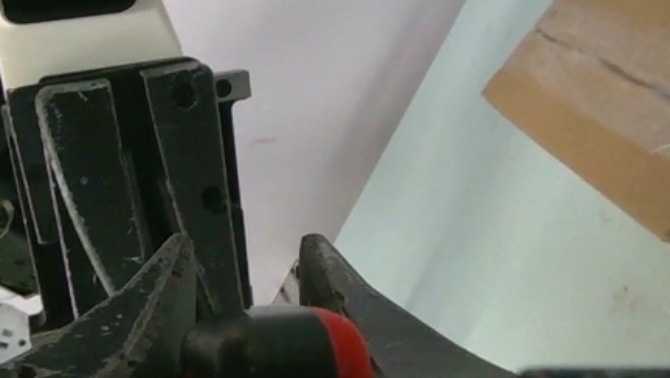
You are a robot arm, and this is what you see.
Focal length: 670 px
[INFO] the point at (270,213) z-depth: 84.8 cm
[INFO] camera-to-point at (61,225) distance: 19.7 cm
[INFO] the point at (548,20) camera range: 40.2 cm
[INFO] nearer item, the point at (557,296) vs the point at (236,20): the point at (557,296)
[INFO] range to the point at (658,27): 33.0 cm
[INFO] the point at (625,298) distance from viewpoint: 43.5 cm
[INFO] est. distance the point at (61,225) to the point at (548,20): 31.1 cm
